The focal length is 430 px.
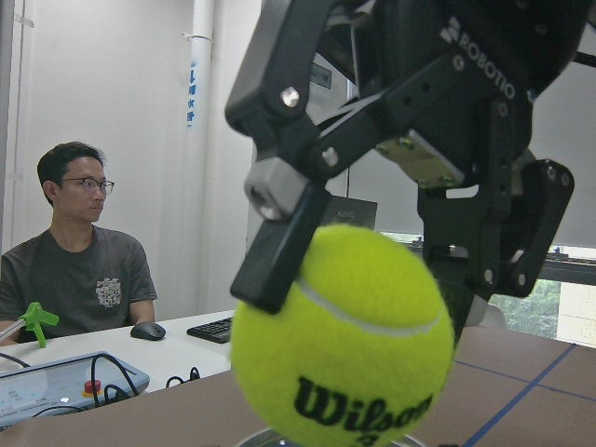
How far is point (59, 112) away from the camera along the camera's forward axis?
6.983ft

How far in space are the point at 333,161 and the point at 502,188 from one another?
2.92 inches

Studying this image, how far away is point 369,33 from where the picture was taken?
138mm

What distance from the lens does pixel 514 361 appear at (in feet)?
3.048

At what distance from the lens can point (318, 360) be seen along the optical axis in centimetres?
11.1

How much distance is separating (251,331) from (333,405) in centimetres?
2.9

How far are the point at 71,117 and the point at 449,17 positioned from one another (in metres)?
2.401

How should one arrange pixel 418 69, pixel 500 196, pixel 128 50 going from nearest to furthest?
pixel 418 69
pixel 500 196
pixel 128 50

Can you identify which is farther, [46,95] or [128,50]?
[128,50]

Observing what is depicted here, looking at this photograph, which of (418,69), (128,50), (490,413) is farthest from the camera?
(128,50)

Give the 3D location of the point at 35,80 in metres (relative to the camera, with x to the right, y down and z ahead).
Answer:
(-1.246, -0.689, 2.048)

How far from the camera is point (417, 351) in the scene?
0.390ft

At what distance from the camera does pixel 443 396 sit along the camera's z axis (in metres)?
0.726

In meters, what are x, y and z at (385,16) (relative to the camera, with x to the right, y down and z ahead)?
(0.027, -0.065, 0.134)

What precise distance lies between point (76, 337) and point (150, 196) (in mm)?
1399

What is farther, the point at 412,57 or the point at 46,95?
the point at 46,95

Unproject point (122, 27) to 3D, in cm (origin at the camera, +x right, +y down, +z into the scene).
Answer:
(-94.9, -107.1, 233.3)

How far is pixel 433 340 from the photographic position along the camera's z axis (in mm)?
123

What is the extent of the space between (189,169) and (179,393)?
6.561ft

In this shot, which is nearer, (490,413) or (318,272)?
(318,272)

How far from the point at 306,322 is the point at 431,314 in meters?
0.038

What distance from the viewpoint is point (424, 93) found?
13.5cm

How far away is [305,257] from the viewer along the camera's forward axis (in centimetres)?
12.2
